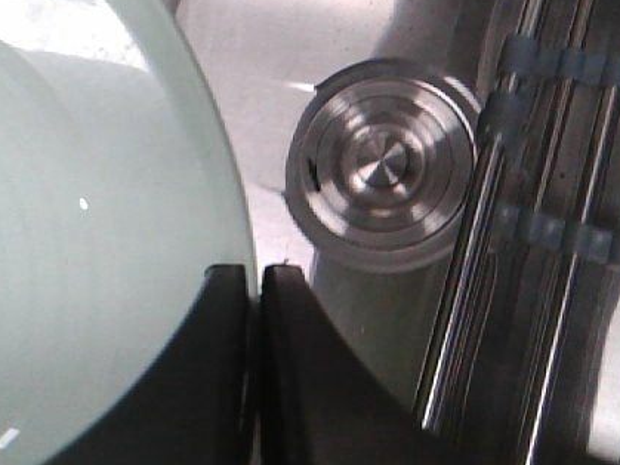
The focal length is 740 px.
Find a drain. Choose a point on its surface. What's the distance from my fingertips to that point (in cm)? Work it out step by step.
Where the fingertips would meet: pixel (253, 325), depth ≈ 12.0 cm
Drain: pixel (381, 159), depth ≈ 47.8 cm
Forward = object depth - fingertip depth = 47.8 - 12.0 = 35.8 cm
Right of the fingertips ≈ 8.3 cm
Down from the fingertips ≈ -1.8 cm
Total distance = sqrt(forward^2 + right^2 + down^2) = sqrt(35.8^2 + 8.3^2 + (-1.8)^2) = 36.8 cm
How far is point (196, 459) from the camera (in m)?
0.066
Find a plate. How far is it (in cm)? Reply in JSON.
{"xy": [12, 187], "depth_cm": 16.7}
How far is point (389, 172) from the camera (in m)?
0.474
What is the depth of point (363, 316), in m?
0.458
